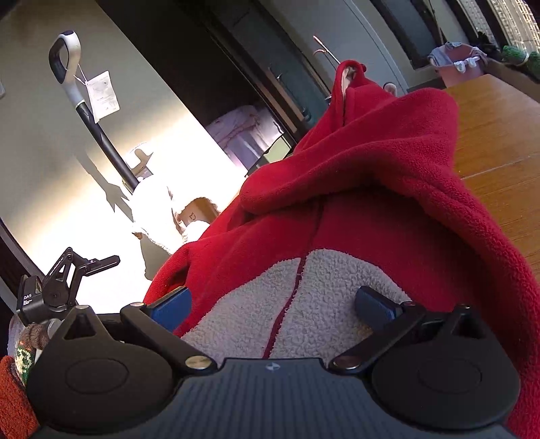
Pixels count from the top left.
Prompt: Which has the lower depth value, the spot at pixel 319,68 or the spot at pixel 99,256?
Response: spot at pixel 99,256

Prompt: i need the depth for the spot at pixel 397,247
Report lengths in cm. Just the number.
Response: 14.1

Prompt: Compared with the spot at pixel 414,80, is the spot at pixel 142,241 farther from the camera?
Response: no

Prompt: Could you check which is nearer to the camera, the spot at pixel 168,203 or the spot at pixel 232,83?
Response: spot at pixel 168,203

